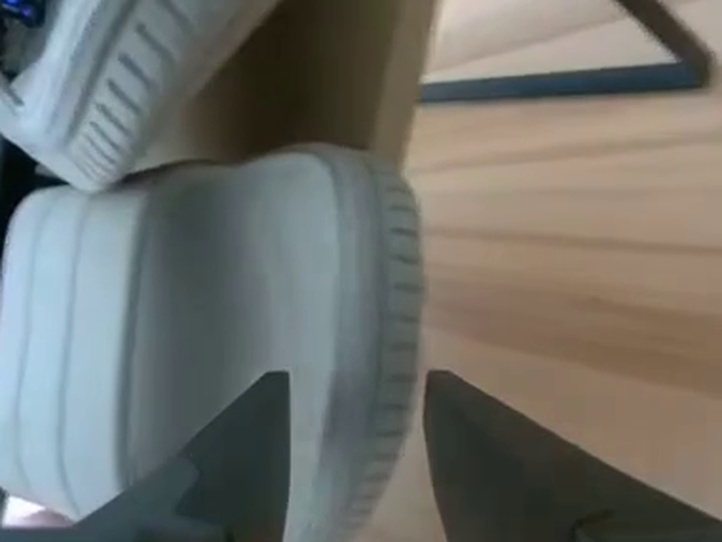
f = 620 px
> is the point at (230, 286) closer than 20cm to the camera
yes
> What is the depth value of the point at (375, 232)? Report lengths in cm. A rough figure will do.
The depth is 12cm.
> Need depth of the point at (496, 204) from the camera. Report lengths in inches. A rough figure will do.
About 12in.
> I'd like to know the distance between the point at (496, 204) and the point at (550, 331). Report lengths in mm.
My estimate is 67mm.
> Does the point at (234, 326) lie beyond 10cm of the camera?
yes
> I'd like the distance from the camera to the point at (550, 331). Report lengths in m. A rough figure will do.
0.27m, roughly.
